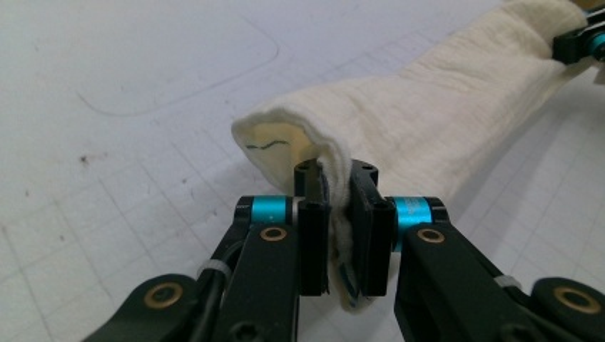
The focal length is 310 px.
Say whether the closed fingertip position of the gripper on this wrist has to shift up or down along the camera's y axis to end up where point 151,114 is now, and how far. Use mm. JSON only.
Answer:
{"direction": "up", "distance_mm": 41}

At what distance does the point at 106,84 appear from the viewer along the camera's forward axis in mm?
195

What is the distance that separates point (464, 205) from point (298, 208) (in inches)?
5.29

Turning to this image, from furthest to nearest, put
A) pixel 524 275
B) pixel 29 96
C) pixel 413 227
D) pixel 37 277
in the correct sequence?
pixel 29 96 → pixel 524 275 → pixel 37 277 → pixel 413 227

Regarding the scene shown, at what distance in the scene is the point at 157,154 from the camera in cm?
16.7

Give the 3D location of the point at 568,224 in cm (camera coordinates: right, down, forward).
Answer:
(15.4, 3.1, 17.8)

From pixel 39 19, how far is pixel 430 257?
30.5 cm

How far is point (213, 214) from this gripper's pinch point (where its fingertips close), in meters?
0.07

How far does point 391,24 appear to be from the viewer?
12.08 inches

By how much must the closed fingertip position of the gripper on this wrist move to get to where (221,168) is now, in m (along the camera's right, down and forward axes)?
(-0.053, -0.009, 0.054)

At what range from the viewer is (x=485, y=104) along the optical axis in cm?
18.0

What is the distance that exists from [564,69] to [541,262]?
6.37 inches

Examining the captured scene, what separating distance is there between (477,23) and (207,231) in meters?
0.24

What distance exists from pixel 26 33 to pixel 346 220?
264 mm

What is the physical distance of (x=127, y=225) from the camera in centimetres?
14.0

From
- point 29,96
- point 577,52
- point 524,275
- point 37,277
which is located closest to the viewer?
point 37,277

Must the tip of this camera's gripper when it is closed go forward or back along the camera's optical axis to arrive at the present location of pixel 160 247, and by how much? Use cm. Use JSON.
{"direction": "forward", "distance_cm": 2.2}

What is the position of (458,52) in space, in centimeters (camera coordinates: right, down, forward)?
(11.0, -8.4, 21.7)

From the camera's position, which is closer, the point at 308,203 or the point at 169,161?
the point at 308,203

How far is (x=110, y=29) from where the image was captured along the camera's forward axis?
0.23 meters

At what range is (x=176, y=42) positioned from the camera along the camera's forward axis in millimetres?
235

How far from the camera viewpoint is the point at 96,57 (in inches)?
8.28

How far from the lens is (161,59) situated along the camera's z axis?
21.9cm

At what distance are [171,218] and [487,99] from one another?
187 mm

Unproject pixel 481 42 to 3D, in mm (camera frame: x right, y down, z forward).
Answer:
(130, -94, 223)

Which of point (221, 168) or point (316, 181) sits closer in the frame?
point (316, 181)

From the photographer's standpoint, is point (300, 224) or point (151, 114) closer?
point (300, 224)
